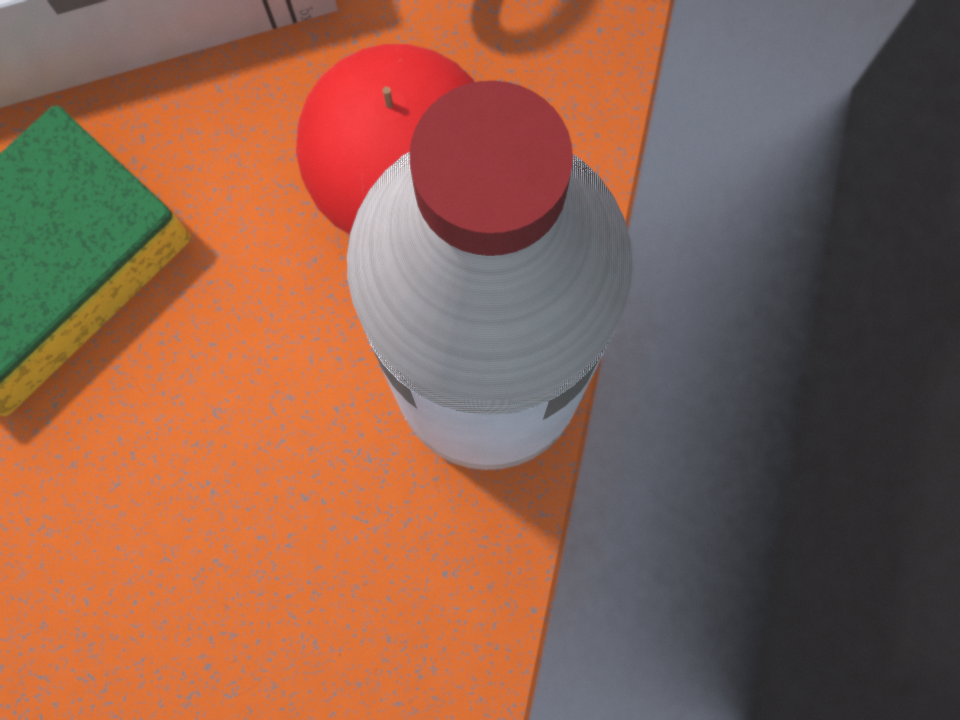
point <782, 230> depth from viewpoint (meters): 1.36
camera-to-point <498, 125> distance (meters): 0.19
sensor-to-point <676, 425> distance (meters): 1.31
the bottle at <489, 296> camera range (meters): 0.21
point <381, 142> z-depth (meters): 0.33
